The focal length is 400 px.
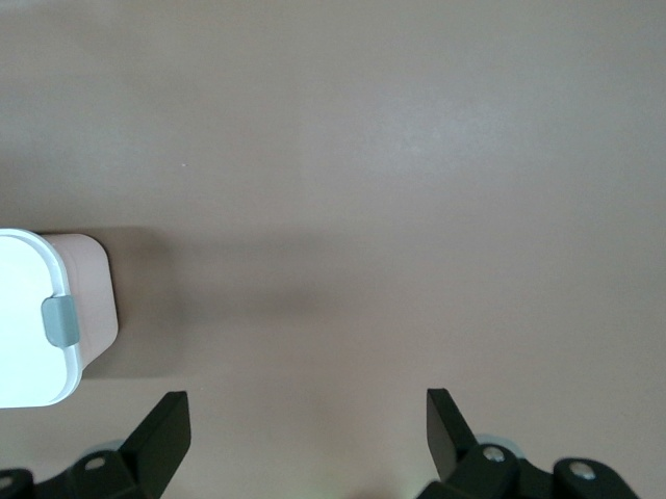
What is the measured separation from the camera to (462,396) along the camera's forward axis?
2.121 feet

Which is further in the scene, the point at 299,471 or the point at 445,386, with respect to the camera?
the point at 299,471

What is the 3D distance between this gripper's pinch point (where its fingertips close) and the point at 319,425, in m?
0.562

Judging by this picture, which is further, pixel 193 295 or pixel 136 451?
pixel 193 295

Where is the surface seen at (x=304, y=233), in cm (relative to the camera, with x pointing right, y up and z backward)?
(-4.8, 2.7, -61.7)

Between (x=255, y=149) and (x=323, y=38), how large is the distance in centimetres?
18.3

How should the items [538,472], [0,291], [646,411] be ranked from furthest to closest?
[646,411] → [0,291] → [538,472]

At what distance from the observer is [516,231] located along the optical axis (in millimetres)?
593

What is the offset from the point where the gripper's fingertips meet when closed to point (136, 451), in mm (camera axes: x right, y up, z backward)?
(-46, 2, 50)

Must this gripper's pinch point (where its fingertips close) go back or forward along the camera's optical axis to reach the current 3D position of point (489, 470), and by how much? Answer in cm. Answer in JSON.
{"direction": "back", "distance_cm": 6.6}

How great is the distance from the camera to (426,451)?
669mm

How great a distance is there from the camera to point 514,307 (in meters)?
0.614

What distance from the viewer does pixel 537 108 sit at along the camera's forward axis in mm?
561

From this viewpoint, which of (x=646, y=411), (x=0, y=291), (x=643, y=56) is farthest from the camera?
(x=646, y=411)

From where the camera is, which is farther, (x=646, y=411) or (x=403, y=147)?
(x=646, y=411)

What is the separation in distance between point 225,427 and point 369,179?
0.485 metres

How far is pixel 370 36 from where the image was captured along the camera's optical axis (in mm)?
560

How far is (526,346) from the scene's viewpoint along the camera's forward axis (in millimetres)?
624

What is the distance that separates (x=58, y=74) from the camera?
60.0 centimetres

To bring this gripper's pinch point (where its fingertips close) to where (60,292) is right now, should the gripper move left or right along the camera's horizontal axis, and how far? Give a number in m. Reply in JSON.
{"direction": "left", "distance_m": 0.336}

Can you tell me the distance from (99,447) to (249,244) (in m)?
0.472

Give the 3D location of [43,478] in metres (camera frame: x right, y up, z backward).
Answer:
(-0.538, -0.419, -0.735)

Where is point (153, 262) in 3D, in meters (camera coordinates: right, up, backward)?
(-0.292, -0.018, -0.643)

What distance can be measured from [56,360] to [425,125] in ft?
1.928

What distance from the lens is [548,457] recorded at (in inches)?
25.78

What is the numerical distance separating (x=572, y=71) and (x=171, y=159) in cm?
59.1

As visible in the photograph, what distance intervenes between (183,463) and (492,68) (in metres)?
0.812
